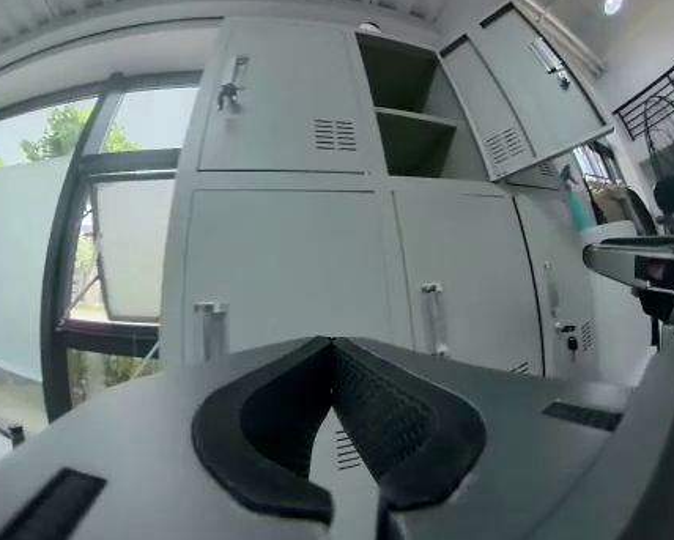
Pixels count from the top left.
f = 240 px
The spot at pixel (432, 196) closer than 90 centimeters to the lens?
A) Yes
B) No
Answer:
A)
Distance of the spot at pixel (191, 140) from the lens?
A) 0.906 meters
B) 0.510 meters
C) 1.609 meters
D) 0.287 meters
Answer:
D)
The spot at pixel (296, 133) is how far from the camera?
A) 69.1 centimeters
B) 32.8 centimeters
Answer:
B)
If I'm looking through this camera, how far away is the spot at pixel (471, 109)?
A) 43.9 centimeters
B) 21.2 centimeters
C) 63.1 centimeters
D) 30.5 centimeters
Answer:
A)
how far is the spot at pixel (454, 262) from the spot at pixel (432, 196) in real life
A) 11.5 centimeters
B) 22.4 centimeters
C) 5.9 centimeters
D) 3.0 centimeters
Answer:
A)
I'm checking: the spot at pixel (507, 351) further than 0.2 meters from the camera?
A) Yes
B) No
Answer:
A)
